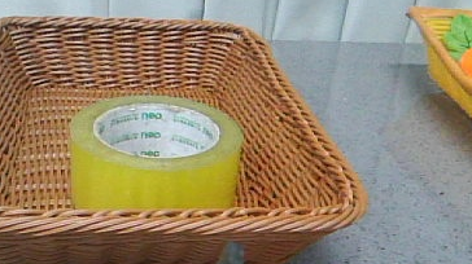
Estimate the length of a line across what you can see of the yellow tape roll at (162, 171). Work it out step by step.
Actual span ≈ 10.3 cm
Edges: (71, 152), (240, 152)
Span in the image = 240 − 71 = 169 px
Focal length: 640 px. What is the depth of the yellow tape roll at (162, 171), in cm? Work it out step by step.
Depth = focal length × actual span / span in the image = 640 × 10.3 / 169 = 39.0 cm
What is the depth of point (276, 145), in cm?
46.7
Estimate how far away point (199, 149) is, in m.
0.449
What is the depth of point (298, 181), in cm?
42.4
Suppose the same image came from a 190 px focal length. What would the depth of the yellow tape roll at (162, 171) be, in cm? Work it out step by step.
Depth = focal length × actual span / span in the image = 190 × 10.3 / 169 = 11.6 cm
